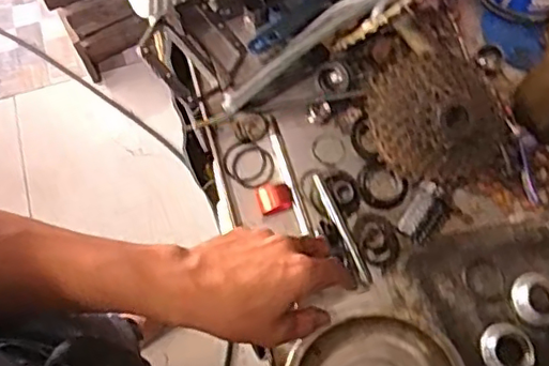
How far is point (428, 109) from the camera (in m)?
0.565
